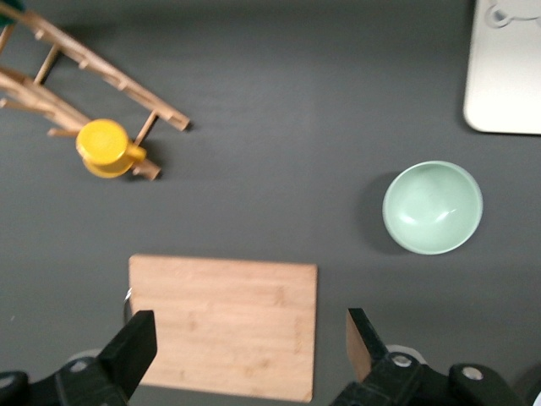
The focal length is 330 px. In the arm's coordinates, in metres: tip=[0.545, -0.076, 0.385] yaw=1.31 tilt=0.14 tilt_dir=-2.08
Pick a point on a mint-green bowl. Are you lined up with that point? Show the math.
Mint-green bowl: at (433, 202)
Spot straight below the gripper: (299, 230)
Error right in the picture ~ 0.211 m
Error up in the picture ~ 0.046 m
Picture right, in the arm's axes = (cos(yaw), sin(yaw)) = (cos(1.31), sin(1.31)) = (0.258, 0.966)
Picture up, in the arm's axes = (-sin(yaw), cos(yaw)) = (-0.966, 0.258)
Move = error right * picture right + error up * picture up = 0.211 * (0.258, 0.966) + 0.046 * (-0.966, 0.258) = (0.010, 0.216) m
Goal = tip + move = (0.545, -0.076) + (0.010, 0.216) = (0.555, 0.140) m
Length of the move = sqrt(0.010**2 + 0.216**2) = 0.216 m
Lined up (within 0.02 m)? 0.216 >= 0.02, so no
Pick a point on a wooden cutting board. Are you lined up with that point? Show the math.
Wooden cutting board: at (235, 320)
Spot straight below the gripper: (299, 230)
Error right in the picture ~ -0.112 m
Error up in the picture ~ -0.156 m
Picture right, in the arm's axes = (cos(yaw), sin(yaw)) = (cos(1.31), sin(1.31)) = (0.258, 0.966)
Picture up, in the arm's axes = (-sin(yaw), cos(yaw)) = (-0.966, 0.258)
Move = error right * picture right + error up * picture up = -0.112 * (0.258, 0.966) + (-0.156) * (-0.966, 0.258) = (0.122, -0.148) m
Goal = tip + move = (0.545, -0.076) + (0.122, -0.148) = (0.667, -0.224) m
Length of the move = sqrt(0.122**2 + (-0.148)**2) = 0.192 m
Lined up (within 0.02 m)? 0.192 >= 0.02, so no
